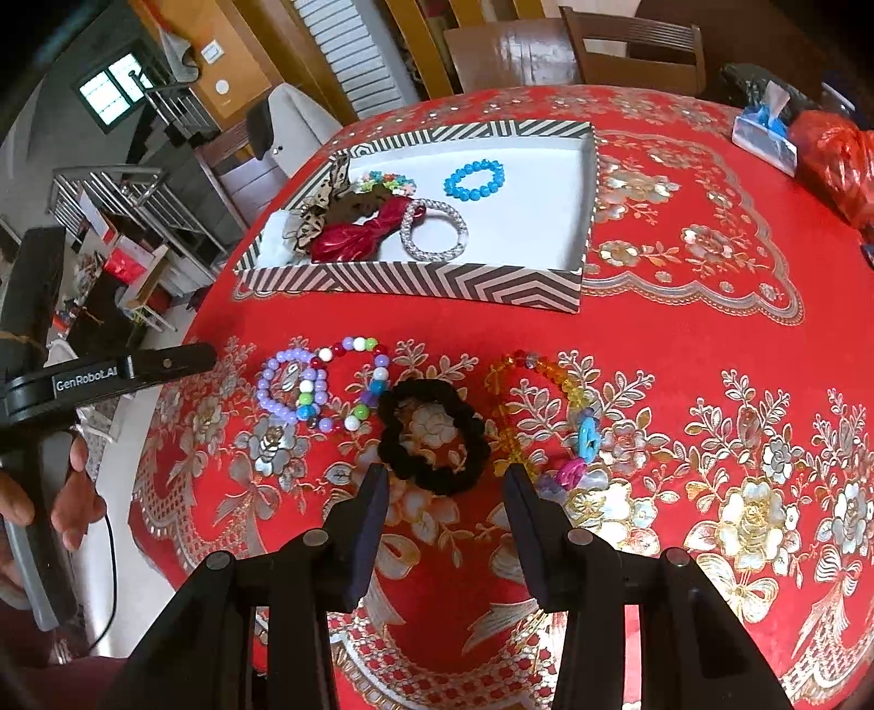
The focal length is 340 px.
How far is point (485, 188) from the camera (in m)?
0.26
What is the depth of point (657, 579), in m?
0.06
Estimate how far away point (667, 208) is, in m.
0.20
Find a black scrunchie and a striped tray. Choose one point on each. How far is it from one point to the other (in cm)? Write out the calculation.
Black scrunchie: pixel (441, 481), depth ≈ 16.6 cm
Striped tray: pixel (553, 289), depth ≈ 17.4 cm
Gap across the image ≈ 11.9 cm
Depth gap = 17.4 − 16.6 = 0.8 cm
Straight-line distance = √(gap across the image² + depth gap²) = √(11.9² + 0.8²) = 11.9 cm
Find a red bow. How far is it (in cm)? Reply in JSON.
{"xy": [341, 242], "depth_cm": 25.3}
